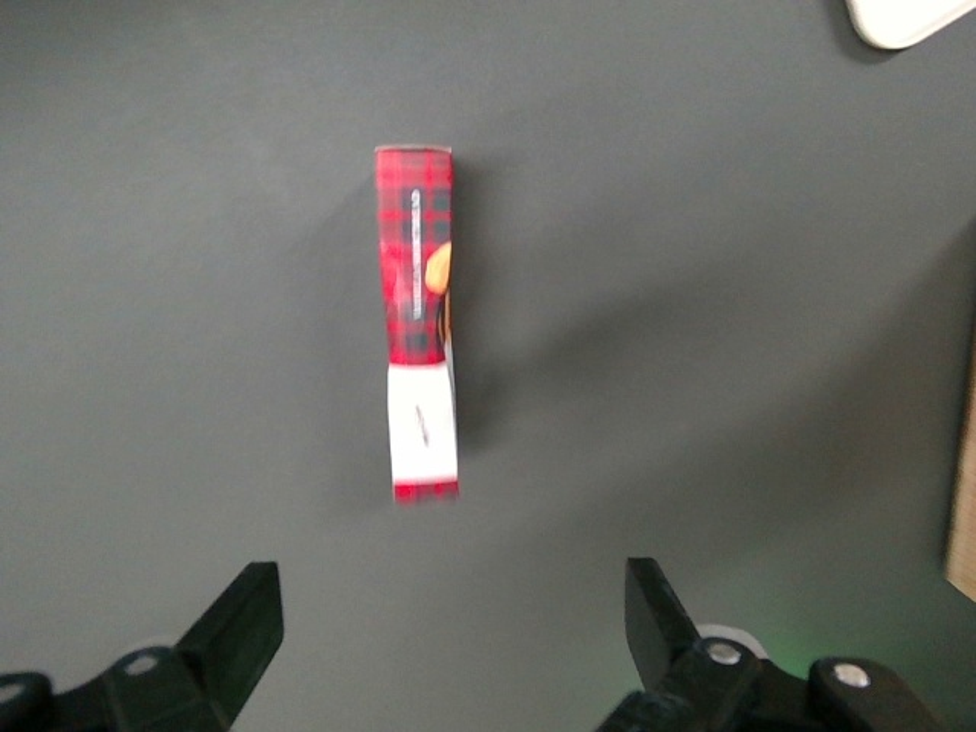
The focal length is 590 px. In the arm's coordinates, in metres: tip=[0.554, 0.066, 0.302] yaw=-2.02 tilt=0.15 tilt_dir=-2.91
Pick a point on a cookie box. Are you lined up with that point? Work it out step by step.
Cookie box: at (420, 340)
Going straight down, the gripper lands at: (438, 374)
Error right in the picture: about -0.010 m
Error up in the picture: about 0.020 m
Picture right, in the arm's axes = (cos(yaw), sin(yaw)) = (cos(-2.02), sin(-2.02)) = (-0.434, -0.901)
Picture up, in the arm's axes = (-sin(yaw), cos(yaw)) = (0.901, -0.434)
Move = error right * picture right + error up * picture up = -0.010 * (-0.434, -0.901) + 0.020 * (0.901, -0.434) = (0.022, 0.000) m
Goal = tip + move = (0.554, 0.066) + (0.022, 0.000) = (0.576, 0.066) m
Length of the move = sqrt(0.022^2 + 0.000^2) = 0.022 m
Lined up (within 0.02 m)? 0.022 >= 0.02, so no
